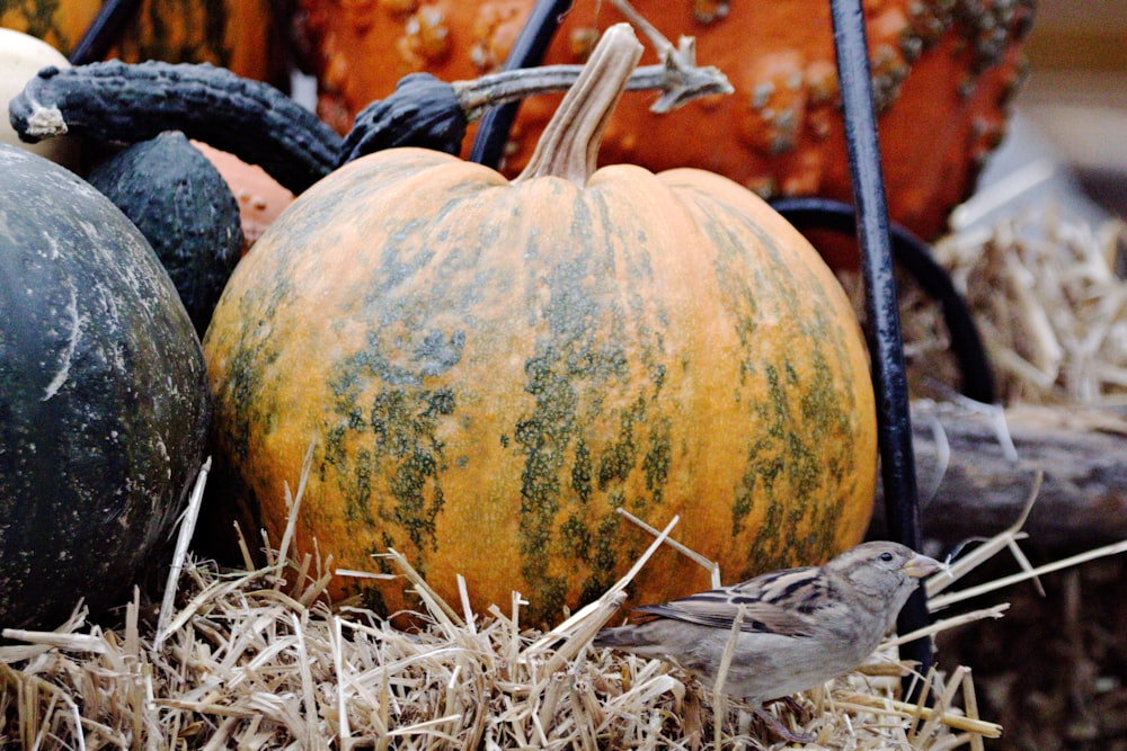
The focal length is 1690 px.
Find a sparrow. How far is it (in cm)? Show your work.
Location: (780, 623)
Edge pixels: (594, 643), (939, 569)
Apparent size = sqrt((939 - 594)^2 + (643 - 569)^2) = 353 px
True size: about 13.1 cm
Depth = focal length * true size / apparent size = 1690 * 13.1 / 353 = 62.7 cm
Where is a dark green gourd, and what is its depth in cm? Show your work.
Location: (179, 215)
Edge pixels: (139, 143), (218, 301)
Apparent size = sqrt((218 - 139)^2 + (301 - 143)^2) = 177 px
True size: about 8.1 cm
Depth = focal length * true size / apparent size = 1690 * 8.1 / 177 = 77.3 cm
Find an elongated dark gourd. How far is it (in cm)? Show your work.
Location: (182, 110)
Edge pixels: (24, 88), (339, 140)
Apparent size = sqrt((339 - 24)^2 + (140 - 88)^2) = 319 px
True size: about 15.3 cm
Depth = focal length * true size / apparent size = 1690 * 15.3 / 319 = 81.1 cm
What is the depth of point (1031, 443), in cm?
95.0
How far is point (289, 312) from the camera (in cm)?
71.1
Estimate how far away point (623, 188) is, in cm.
73.6
